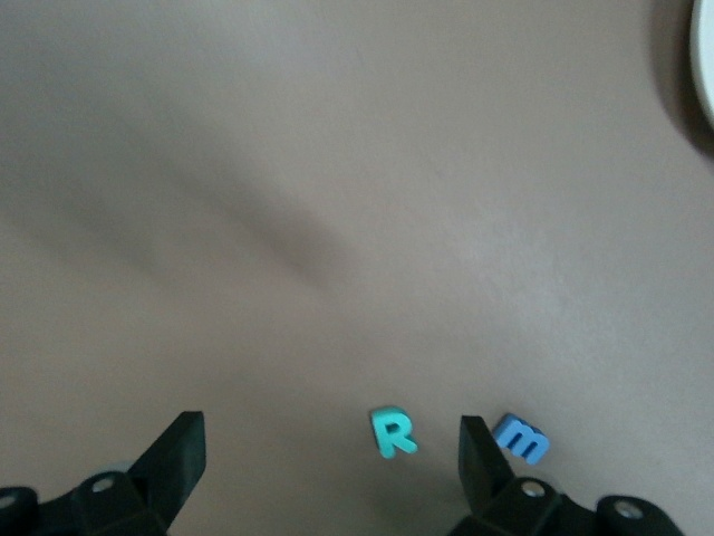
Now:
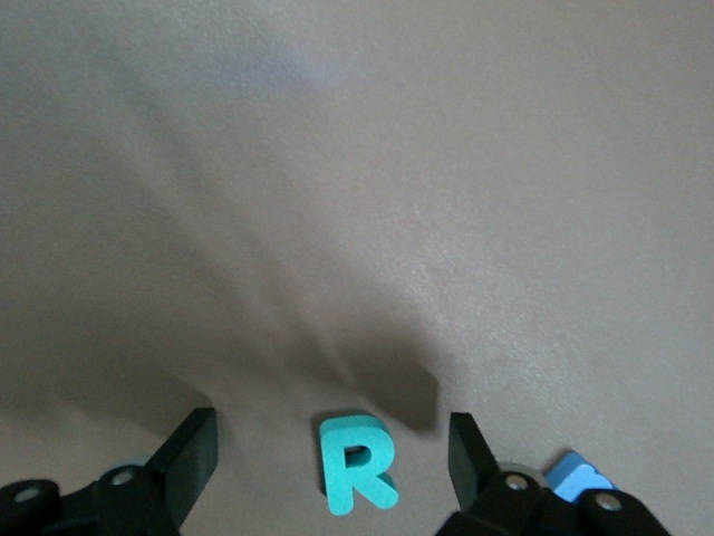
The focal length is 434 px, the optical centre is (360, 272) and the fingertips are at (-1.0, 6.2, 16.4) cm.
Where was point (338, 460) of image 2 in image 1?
[383, 431]
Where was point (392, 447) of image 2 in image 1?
[410, 423]
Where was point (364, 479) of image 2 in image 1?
[398, 439]
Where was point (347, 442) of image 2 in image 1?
[386, 422]
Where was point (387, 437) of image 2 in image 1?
[407, 418]
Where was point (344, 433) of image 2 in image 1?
[384, 417]
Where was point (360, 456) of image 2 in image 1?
[394, 428]
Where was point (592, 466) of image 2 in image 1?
[532, 427]
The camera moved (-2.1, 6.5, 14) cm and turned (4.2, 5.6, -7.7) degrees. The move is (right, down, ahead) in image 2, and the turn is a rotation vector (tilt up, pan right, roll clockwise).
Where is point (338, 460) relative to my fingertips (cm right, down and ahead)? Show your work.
Match in image 1: (383, 431)
Lens distortion: small, but the parallax is too slight for a reliable depth
Depth ≈ 14.9 cm
Right of the camera = (x - centre x) × depth / focal length = (338 - 360) × 14.9 / 434 = -0.8 cm
Down from the camera = (y - centre y) × depth / focal length = (460 - 272) × 14.9 / 434 = 6.5 cm
Offset = (right, down, depth) - fingertips = (-0.8, 6.5, 14.9) - (-1.0, 6.2, 16.4) = (0.2, 0.3, -1.5) cm
Would the fingertips close on that exact spot? yes
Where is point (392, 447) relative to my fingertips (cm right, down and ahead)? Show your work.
Match in image 1: (410, 423)
Lens distortion: small
Without the rotation = (410, 423) rotated by (-4.2, -5.6, 7.7) degrees = (345, 462)
Shift in x = 345 - 392 = -47 px
Pixels from centre = 345 - 360 = -15 px
Depth = (focal length × move right - pixels from centre × move ahead) / shift = (434 × (-2.1) - (-15) × 14) / (-47) = (-911.4 - (-210)) / (-47) = -701.4 / (-47) = 14.9 cm
Right of the camera = (x - centre x) × depth / focal length = (392 - 360) × 14.9 / 434 = 1.1 cm
Down from the camera = (y - centre y) × depth / focal length = (447 - 272) × 14.9 / 434 = 6.0 cm
Offset = (right, down, depth) - fingertips = (1.1, 6.0, 14.9) - (-1.0, 6.2, 16.4) = (2.1, -0.2, -1.5) cm
Would the fingertips close on that exact spot? maybe
